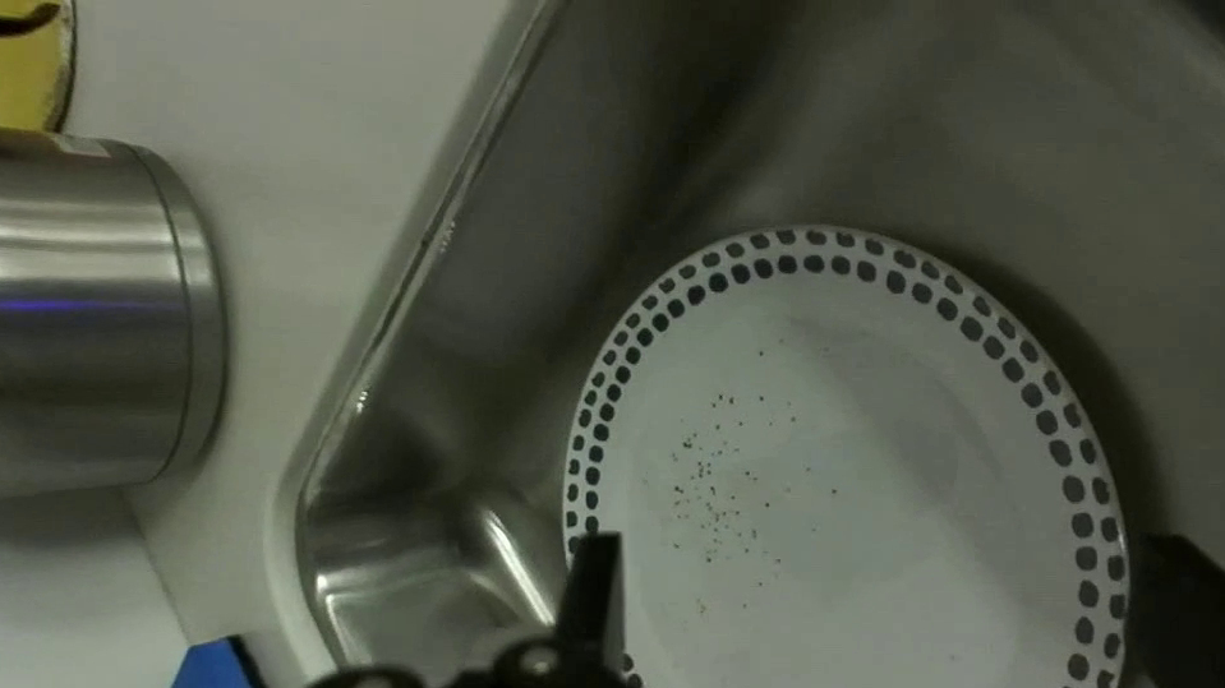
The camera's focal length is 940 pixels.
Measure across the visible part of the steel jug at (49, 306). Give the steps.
Real span ≈ 15.7 cm
Edges: (49, 134), (49, 490)
Apparent span = 490 − 134 = 356 px
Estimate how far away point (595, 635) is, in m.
0.13
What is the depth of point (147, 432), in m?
0.43
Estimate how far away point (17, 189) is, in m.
0.38
